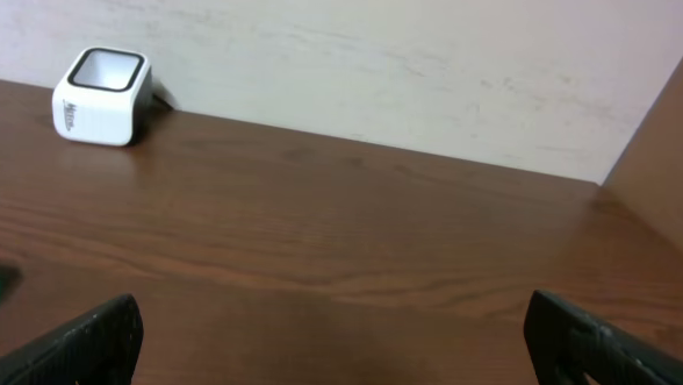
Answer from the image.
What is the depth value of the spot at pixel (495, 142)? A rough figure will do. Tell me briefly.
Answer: Looks like 57cm.
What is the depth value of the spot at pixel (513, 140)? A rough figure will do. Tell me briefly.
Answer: Looks like 57cm.
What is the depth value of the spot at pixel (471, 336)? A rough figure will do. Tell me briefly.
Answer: Looks like 30cm.
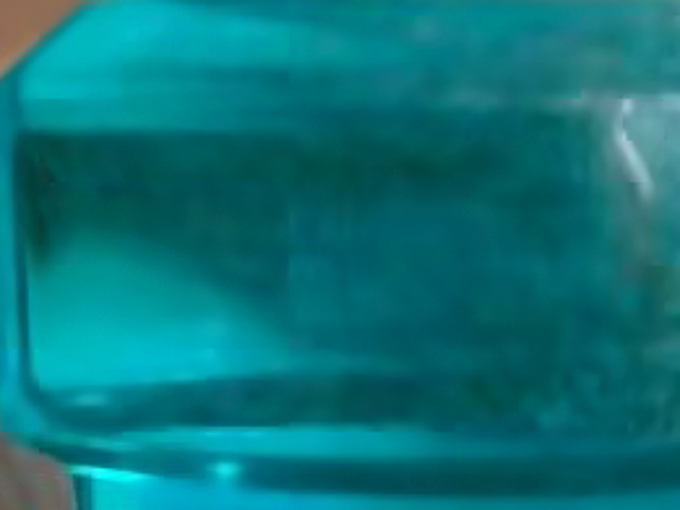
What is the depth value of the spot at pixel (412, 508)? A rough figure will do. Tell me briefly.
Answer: Looks like 6cm.
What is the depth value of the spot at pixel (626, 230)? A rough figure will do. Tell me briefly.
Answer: Looks like 6cm.
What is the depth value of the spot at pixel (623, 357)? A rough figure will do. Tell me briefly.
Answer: Looks like 6cm.
